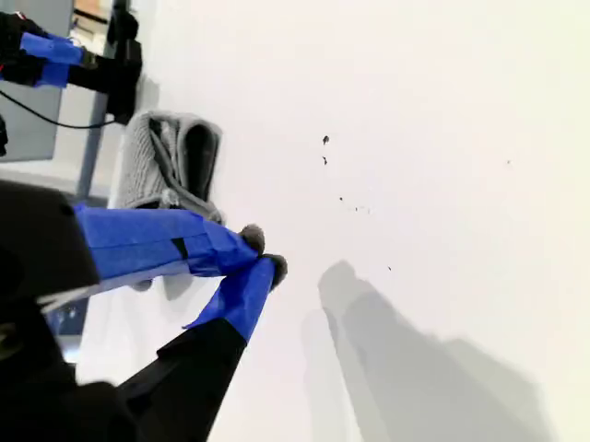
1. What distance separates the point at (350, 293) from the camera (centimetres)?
14.6 centimetres
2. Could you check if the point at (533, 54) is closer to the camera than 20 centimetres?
yes
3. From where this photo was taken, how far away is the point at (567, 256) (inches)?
3.6 inches
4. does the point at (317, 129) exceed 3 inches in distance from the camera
yes
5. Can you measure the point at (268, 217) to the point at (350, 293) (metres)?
0.066 metres
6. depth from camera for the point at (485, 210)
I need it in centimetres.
10.8 centimetres
